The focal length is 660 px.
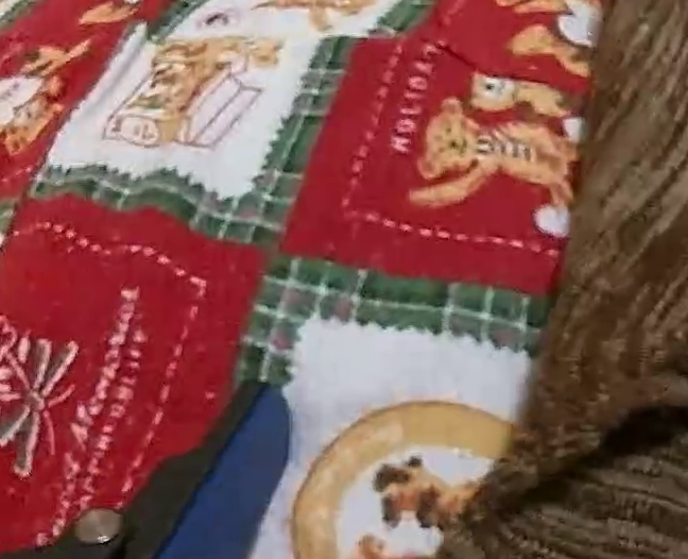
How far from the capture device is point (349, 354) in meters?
0.12

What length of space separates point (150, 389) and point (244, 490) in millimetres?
35

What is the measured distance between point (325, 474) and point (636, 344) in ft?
0.20

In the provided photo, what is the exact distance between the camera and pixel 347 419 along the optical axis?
4.55 inches

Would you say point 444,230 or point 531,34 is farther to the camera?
point 531,34

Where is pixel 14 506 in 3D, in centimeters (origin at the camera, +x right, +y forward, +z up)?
(-6.7, 11.2, -4.5)

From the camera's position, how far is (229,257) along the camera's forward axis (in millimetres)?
140

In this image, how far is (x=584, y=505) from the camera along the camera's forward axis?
97mm

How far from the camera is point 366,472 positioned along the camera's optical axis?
109 mm

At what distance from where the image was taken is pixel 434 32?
0.591 feet

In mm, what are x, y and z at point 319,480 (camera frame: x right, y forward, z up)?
(-5, 110, -35)

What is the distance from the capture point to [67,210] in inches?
6.18

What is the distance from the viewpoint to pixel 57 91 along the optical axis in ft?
0.64

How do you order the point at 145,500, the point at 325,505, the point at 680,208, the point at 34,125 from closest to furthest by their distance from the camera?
the point at 145,500 → the point at 325,505 → the point at 680,208 → the point at 34,125

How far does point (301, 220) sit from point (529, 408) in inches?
2.55

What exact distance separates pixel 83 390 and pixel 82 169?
6.8 cm

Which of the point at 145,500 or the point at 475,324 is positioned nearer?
the point at 145,500

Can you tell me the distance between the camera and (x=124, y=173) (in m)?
0.16

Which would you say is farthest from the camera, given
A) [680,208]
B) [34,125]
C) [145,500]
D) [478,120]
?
[34,125]

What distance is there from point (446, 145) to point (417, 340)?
5.3cm

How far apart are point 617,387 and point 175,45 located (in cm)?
16.8

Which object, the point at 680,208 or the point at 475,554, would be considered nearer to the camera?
the point at 475,554

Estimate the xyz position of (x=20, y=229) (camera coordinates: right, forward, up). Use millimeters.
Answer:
(-86, 156, 11)
